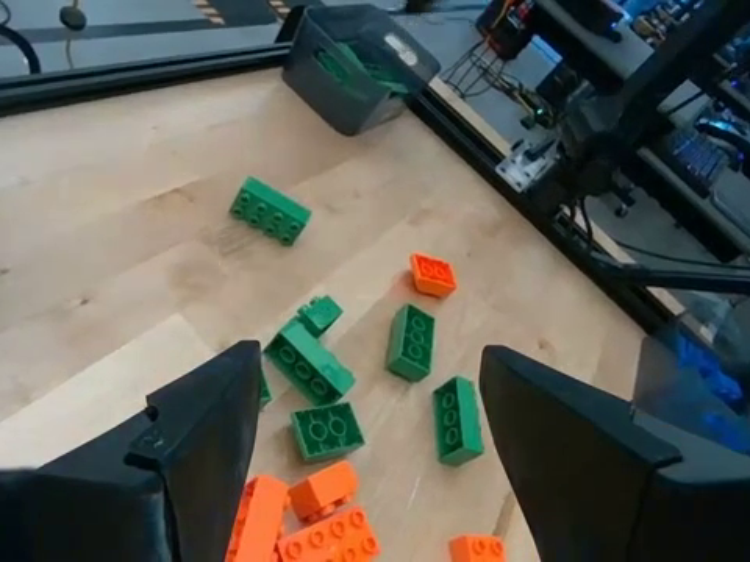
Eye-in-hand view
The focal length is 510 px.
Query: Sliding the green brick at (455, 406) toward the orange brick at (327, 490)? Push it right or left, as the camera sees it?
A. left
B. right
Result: A
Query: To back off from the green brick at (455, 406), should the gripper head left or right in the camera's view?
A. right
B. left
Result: B
